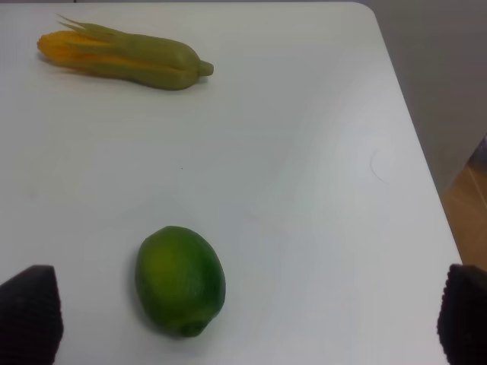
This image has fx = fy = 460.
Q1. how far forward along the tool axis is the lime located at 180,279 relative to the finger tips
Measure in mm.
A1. Around 171 millimetres forward.

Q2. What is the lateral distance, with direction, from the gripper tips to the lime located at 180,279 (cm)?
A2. Should be 4.6 centimetres to the left.

